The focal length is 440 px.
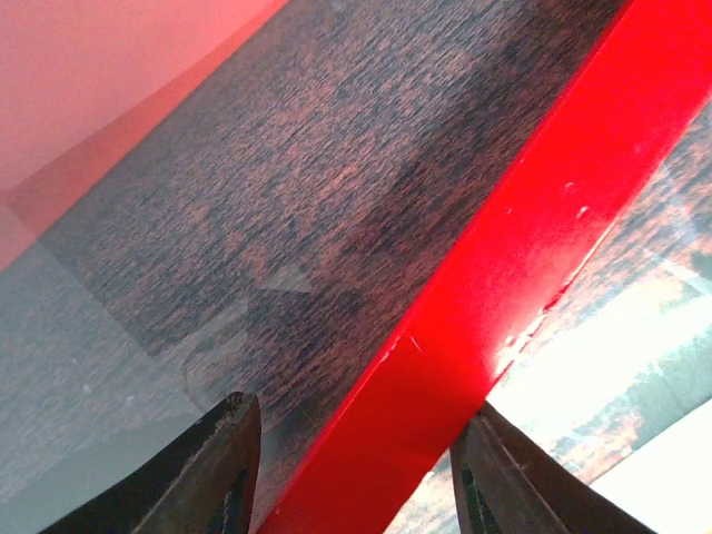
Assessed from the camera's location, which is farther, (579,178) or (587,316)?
(587,316)

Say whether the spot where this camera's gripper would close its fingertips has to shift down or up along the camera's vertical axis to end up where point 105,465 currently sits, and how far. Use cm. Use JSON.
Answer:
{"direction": "down", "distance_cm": 1.8}

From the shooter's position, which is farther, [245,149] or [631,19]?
[245,149]

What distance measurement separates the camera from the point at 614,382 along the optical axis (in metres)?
0.106

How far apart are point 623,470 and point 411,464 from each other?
64 millimetres

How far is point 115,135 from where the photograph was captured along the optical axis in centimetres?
9.9

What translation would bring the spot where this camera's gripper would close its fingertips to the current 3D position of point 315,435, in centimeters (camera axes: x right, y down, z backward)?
(-1.0, 0.9, -1.4)

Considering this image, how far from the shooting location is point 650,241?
101 millimetres

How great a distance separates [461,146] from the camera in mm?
99

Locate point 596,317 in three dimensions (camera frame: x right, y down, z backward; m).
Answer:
(0.058, 0.013, -0.103)

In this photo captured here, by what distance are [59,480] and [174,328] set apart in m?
0.051

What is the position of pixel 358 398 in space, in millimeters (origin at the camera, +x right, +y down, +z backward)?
(1, 25, -82)

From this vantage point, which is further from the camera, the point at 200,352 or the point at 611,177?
the point at 200,352

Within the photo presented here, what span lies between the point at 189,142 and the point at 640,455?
13.4 centimetres

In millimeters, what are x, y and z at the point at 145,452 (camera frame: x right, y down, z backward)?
(-53, 48, -110)

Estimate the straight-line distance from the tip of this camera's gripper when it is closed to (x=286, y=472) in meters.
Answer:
0.030

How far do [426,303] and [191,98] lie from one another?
7.0cm

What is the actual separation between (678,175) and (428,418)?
7.9cm

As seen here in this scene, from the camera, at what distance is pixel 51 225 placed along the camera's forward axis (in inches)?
4.00

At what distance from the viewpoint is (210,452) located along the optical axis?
70 mm

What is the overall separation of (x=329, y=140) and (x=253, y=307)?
43 millimetres

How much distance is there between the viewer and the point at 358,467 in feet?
0.276

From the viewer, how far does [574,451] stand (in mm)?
108

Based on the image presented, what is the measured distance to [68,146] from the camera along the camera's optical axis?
3.90 inches

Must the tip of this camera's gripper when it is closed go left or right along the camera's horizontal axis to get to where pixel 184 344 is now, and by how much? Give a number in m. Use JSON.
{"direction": "left", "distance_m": 0.042}
